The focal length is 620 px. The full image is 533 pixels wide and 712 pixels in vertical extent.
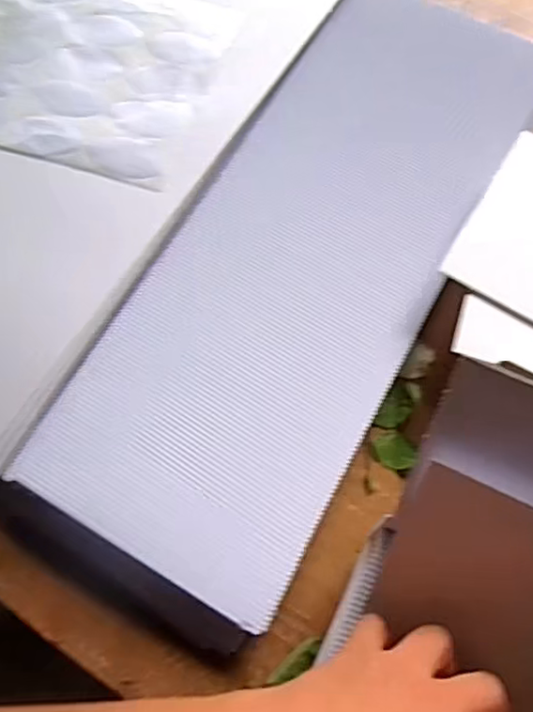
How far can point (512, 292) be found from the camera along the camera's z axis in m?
0.473

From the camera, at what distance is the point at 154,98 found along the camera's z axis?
0.558 meters

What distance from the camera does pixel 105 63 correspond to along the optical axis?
573 millimetres

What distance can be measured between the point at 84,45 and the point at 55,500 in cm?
42.0

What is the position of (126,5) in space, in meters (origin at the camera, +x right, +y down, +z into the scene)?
(-0.138, -0.347, 0.595)

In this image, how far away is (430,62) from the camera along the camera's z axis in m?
0.571

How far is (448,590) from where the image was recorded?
32.9 cm

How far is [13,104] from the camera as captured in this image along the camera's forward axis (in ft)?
1.844

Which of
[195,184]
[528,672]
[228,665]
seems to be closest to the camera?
[528,672]

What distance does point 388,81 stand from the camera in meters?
0.572

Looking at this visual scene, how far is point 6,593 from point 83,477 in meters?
0.095

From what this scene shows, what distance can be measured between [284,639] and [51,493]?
0.194 meters

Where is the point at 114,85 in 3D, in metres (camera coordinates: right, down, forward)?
(-0.141, -0.251, 0.563)

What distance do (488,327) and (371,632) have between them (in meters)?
0.242

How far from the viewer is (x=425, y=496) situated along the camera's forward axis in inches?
13.28

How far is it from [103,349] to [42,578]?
17.1 cm

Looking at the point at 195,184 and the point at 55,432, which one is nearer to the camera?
the point at 55,432

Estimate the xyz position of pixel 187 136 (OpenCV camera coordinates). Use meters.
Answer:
(-0.070, -0.195, 0.540)

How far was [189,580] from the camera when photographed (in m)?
0.446

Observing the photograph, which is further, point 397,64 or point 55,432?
point 397,64

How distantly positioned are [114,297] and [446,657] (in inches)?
13.74

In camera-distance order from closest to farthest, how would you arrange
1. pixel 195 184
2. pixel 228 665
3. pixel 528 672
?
pixel 528 672 → pixel 228 665 → pixel 195 184

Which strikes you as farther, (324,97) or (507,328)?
(324,97)
